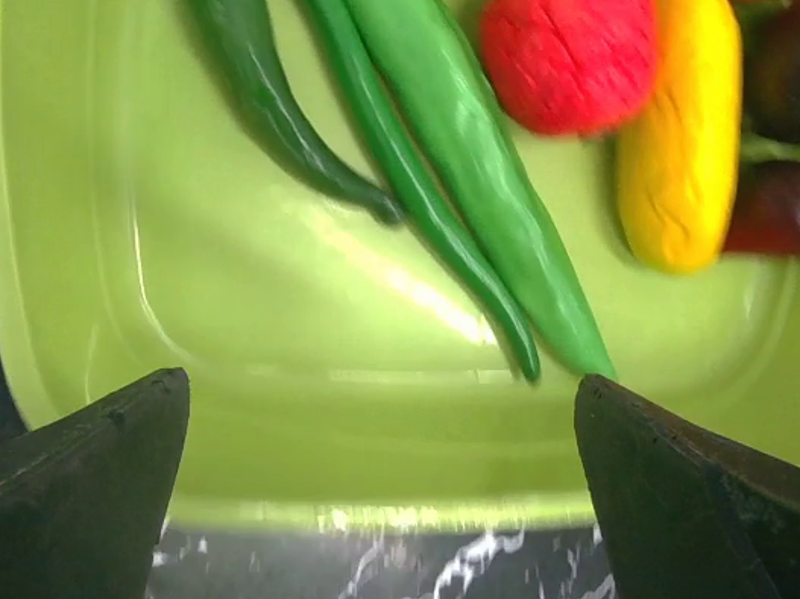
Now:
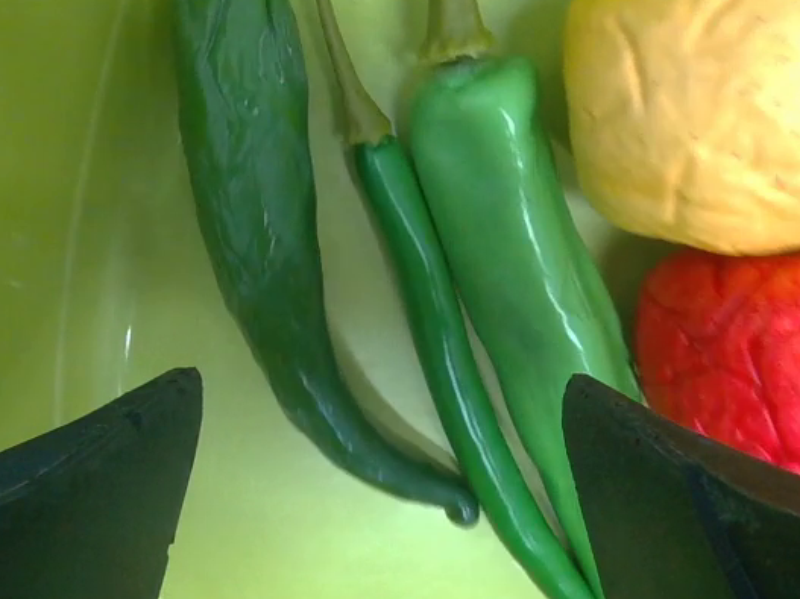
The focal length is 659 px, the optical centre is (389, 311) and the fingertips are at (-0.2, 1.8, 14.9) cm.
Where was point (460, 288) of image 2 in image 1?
[361, 29]
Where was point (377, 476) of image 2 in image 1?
[336, 181]
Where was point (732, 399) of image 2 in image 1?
[544, 45]
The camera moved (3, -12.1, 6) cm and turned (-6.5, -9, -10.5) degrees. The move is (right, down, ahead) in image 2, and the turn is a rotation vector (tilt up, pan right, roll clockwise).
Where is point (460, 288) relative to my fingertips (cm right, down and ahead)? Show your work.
Match in image 1: (361, 29)
Lens distortion: small
Corrected for the turn = (361, 29) rotated by (6.5, 9, 10.5) degrees = (529, -59)
Shift in y = -59 − 288 = -347 px
Pixels from centre = -59 − 311 = -370 px
Depth = (focal length × move down − pixels from centre × move ahead) / shift = (659 × (-12.1) − (-370) × 6) / (-347) = (-7973.9 − (-2220)) / (-347) = -5753.9 / (-347) = 16.6 cm
Right of the camera = (x − centre x) × depth / focal length = (460 − 389) × 16.6 / 659 = 1.8 cm
Down from the camera = (y − centre y) × depth / focal length = (288 − 311) × 16.6 / 659 = -0.6 cm
From the fingertips = (right, down, depth) − fingertips = (1.8, -0.6, 16.6) − (-0.2, 1.8, 14.9) = (2.0, -2.4, 1.7) cm
Between the fingers? no
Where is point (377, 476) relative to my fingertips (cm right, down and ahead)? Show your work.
Match in image 1: (336, 181)
Lens distortion: small
Corrected for the turn = (336, 181) rotated by (6.5, 9, 10.5) degrees = (472, 103)
Shift in y = 103 − 476 = -373 px
Pixels from centre = 103 − 311 = -208 px
Depth = (focal length × move down − pixels from centre × move ahead) / shift = (659 × (-12.1) − (-208) × 6) / (-373) = (-7973.9 − (-1248)) / (-373) = -6725.9 / (-373) = 18.0 cm
Right of the camera = (x − centre x) × depth / focal length = (377 − 389) × 18.0 / 659 = -0.3 cm
Down from the camera = (y − centre y) × depth / focal length = (476 − 311) × 18.0 / 659 = 4.5 cm
From the fingertips = (right, down, depth) − fingertips = (-0.3, 4.5, 18.0) − (-0.2, 1.8, 14.9) = (-0.1, 2.7, 3.1) cm
Between the fingers? no
